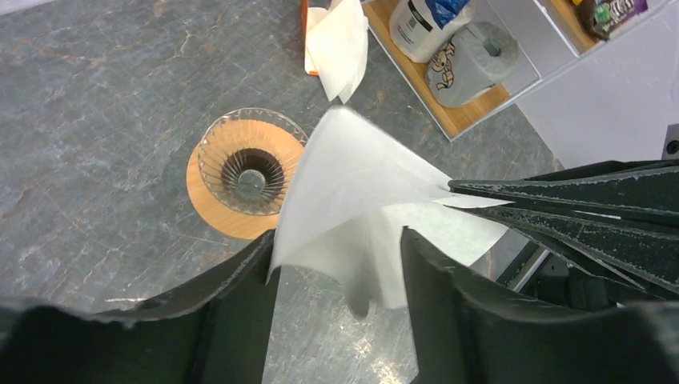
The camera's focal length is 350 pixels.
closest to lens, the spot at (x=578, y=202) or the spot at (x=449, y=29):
The spot at (x=578, y=202).
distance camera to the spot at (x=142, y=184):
43.2cm.
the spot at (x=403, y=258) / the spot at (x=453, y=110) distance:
54.1cm.
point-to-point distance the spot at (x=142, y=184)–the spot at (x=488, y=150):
57.3cm.
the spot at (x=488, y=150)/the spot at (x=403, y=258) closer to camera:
The spot at (x=403, y=258).
